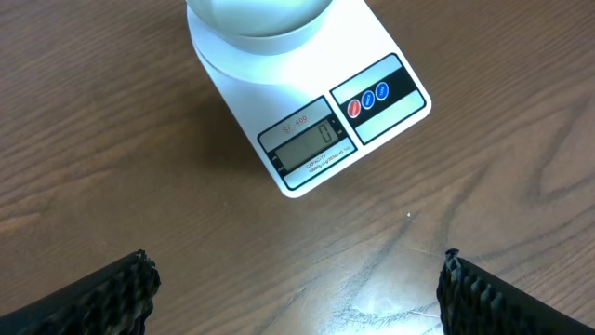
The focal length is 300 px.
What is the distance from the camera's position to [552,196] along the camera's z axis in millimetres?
261

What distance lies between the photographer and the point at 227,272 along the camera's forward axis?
0.848 ft

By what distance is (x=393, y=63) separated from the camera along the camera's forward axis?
0.260 m

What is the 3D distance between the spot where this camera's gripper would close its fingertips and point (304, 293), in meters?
0.175

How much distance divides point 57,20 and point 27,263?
23.3cm

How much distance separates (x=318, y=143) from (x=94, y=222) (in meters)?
0.211

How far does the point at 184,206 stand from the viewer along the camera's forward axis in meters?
0.267

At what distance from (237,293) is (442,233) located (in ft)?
0.599

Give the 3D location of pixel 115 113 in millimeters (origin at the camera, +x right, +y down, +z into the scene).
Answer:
(-173, -50, 281)

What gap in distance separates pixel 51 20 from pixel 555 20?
1.607 feet

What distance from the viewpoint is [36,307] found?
62 millimetres

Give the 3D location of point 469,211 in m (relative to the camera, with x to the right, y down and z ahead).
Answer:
(0.147, 0.038, 0.261)

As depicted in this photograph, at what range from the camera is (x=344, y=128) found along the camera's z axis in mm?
256

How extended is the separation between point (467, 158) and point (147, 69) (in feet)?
1.009

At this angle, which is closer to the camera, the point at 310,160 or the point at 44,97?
the point at 310,160

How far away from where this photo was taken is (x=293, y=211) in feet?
0.867

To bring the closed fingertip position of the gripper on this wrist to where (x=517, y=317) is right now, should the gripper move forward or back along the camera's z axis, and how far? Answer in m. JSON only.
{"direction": "back", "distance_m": 0.029}

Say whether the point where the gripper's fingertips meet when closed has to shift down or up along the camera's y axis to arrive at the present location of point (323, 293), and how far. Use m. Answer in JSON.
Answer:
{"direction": "down", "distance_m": 0.072}

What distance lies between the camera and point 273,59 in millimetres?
245

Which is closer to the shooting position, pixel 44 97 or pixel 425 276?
pixel 425 276

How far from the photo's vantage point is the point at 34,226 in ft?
0.878

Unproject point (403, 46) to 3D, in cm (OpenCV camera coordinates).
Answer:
(9.8, -11.4, 28.4)

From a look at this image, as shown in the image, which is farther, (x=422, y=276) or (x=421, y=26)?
(x=421, y=26)

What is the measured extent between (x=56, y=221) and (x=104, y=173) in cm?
5.9

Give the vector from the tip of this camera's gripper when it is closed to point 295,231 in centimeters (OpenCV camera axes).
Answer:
(-0.3, 2.1, 16.7)
